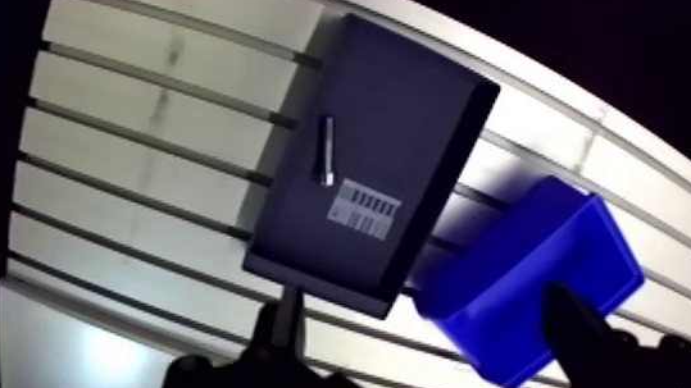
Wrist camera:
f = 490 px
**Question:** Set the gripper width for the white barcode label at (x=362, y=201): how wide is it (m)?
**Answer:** 0.035 m

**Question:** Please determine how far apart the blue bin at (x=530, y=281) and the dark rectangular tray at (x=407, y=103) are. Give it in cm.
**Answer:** 20.0 cm

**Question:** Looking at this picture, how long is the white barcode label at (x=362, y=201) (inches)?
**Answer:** 2.0 in

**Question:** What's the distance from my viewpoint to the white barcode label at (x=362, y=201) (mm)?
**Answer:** 387 mm

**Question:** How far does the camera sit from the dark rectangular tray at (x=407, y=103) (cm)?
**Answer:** 36.0 cm

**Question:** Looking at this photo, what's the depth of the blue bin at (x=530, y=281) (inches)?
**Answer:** 16.8 in

